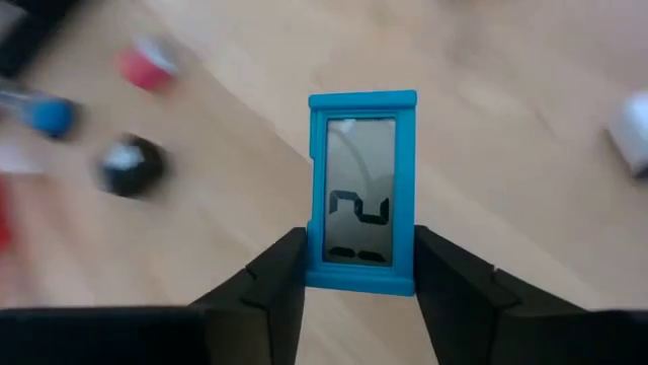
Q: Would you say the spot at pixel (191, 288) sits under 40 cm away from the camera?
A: Yes.
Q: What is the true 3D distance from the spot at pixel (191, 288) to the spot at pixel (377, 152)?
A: 19.2 cm.
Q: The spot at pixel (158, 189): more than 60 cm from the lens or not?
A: No.
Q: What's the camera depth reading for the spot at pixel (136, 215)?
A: 27.0 cm.
